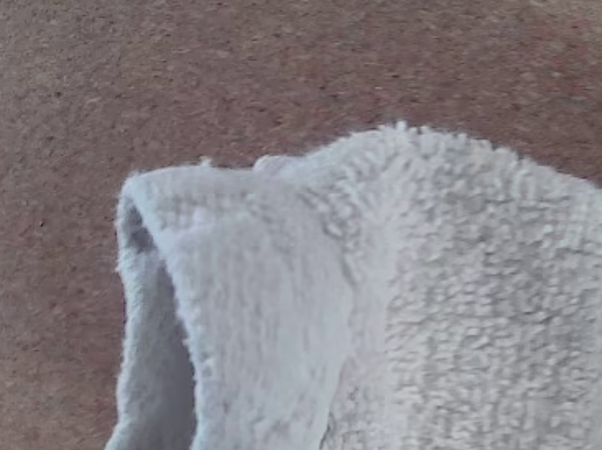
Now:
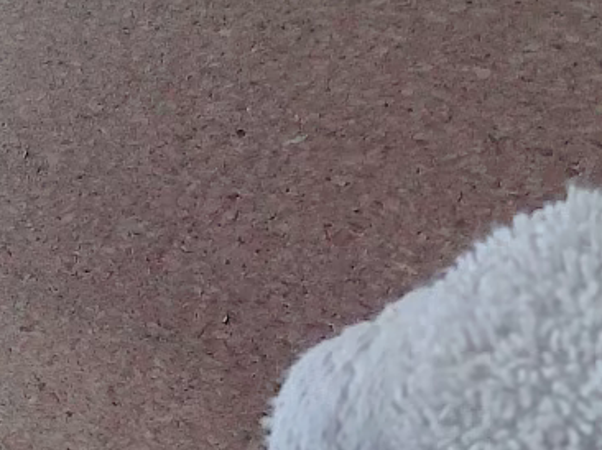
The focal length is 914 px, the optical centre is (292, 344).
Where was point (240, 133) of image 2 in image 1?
[58, 95]
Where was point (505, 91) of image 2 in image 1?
[236, 67]
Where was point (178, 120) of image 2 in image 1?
[17, 85]
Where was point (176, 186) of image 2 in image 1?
[13, 131]
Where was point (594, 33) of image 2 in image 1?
[304, 25]
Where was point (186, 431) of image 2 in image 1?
[11, 301]
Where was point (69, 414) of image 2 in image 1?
out of view
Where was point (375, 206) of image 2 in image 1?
[142, 145]
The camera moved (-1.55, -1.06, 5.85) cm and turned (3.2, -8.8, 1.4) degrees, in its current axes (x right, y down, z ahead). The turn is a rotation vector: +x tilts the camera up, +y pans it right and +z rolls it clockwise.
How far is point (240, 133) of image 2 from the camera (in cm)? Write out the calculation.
Match in image 1: (58, 95)
Lens distortion: too large to triangulate
Depth ≈ 13.8 cm
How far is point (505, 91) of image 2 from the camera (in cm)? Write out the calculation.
Match in image 1: (236, 67)
Lens distortion: too large to triangulate
Depth ≈ 12.1 cm
